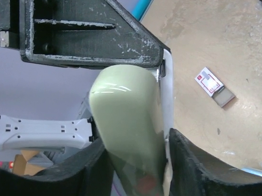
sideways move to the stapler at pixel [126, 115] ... 0.5 cm to the left
